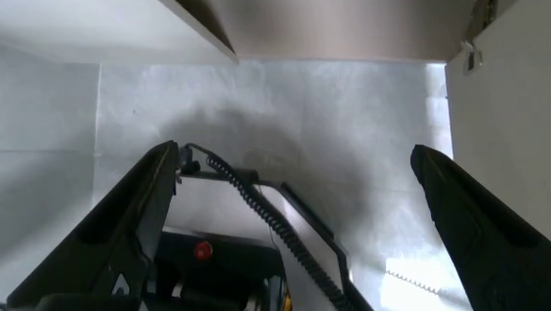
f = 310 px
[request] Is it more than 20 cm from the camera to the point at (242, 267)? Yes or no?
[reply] Yes
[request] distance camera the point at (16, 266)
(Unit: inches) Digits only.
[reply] 27.2
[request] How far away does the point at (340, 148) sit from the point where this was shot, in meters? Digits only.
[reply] 0.677
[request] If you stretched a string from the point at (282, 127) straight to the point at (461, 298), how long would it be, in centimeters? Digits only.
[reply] 52.1
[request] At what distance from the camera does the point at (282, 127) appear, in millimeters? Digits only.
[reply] 706
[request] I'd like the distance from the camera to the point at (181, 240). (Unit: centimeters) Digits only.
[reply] 52.7
